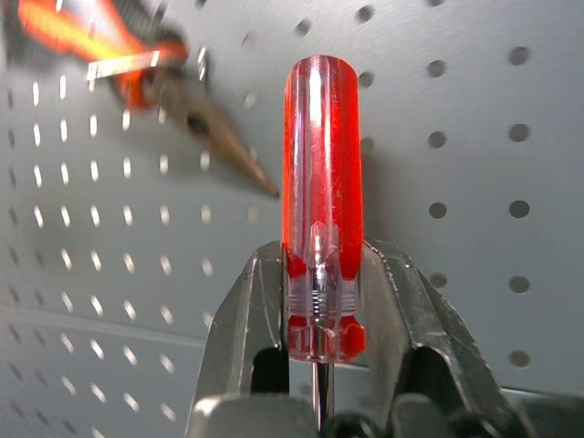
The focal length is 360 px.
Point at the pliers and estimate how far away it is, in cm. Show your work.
Location: (98, 31)
Edges: (141, 108), (186, 45)
Span in the image = sqrt((186 - 141)**2 + (108 - 45)**2) = 77 px
Real span ~ 3.1 cm
Distance = focal length * real span / span in the image = 360 * 3.1 / 77 = 14.5 cm
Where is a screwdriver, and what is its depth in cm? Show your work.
Location: (321, 186)
Edges: (281, 240), (362, 239)
Span in the image = sqrt((362 - 281)**2 + (240 - 239)**2) = 81 px
Real span ~ 2.2 cm
Distance = focal length * real span / span in the image = 360 * 2.2 / 81 = 9.8 cm
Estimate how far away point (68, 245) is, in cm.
19.0
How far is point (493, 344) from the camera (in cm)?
12.4
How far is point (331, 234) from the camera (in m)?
0.093
